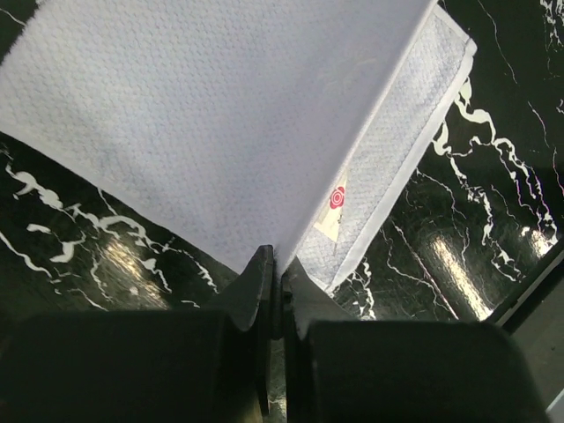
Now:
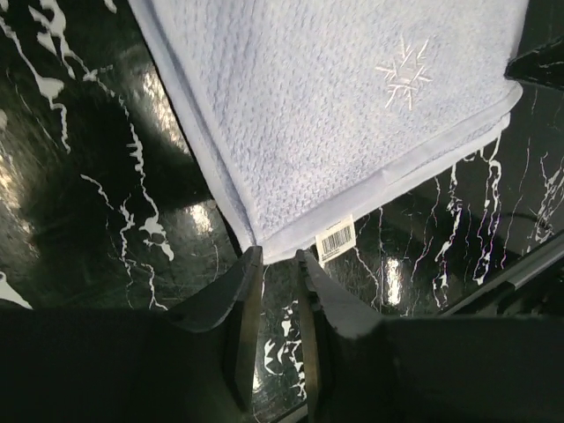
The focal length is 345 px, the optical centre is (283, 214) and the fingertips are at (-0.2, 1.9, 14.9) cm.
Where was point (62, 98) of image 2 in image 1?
[157, 266]
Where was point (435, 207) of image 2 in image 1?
[455, 204]
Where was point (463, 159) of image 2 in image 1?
[460, 155]
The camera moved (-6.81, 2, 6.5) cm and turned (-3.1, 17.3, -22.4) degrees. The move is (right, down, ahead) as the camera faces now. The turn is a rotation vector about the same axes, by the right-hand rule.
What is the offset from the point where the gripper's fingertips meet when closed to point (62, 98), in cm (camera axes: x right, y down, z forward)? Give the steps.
In image 1: (157, 266)
Lens distortion: small
Without the rotation = (157, 266) rotated by (3.1, -17.3, 22.4) degrees = (14, 171)
Disparity in y = 171 - 98 = 73 px
Pixels from centre = 171 - 214 = -43 px
Depth = (focal length · move down - pixels from centre · move ahead) / disparity = (345 · 2 - (-43) · 6.5) / 73 = (690 - (-279.5)) / 73 = 969.5 / 73 = 13.3 cm
Right of the camera ≈ -8.7 cm
Down from the camera ≈ -4.6 cm
Offset = (right, down, depth) - fingertips = (-8.7, -4.6, 13.3) - (-0.2, 1.9, 14.9) = (-8.5, -6.5, -1.6) cm
Between the fingers? no
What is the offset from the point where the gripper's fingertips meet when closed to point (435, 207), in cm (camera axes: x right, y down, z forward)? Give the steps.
In image 1: (455, 204)
Lens distortion: small
Without the rotation = (455, 204) rotated by (3.1, -17.3, 22.4) degrees = (336, 229)
Disparity in x = 336 - 435 = -99 px
Pixels from centre = 336 - 283 = 53 px
Depth = (focal length · move right - pixels from centre · move ahead) / disparity = (345 · (-6.81) - 53 · 6.5) / (-99) = (-2349.45 - 344.5) / (-99) = -2693.95 / (-99) = 27.2 cm
Right of the camera = (x - centre x) · depth / focal length = (435 - 283) · 27.2 / 345 = 12.0 cm
Down from the camera = (y - centre y) · depth / focal length = (207 - 214) · 27.2 / 345 = -0.6 cm
Offset = (right, down, depth) - fingertips = (12.0, -0.6, 27.2) - (-0.2, 1.9, 14.9) = (12.2, -2.5, 12.3) cm
Between the fingers? no
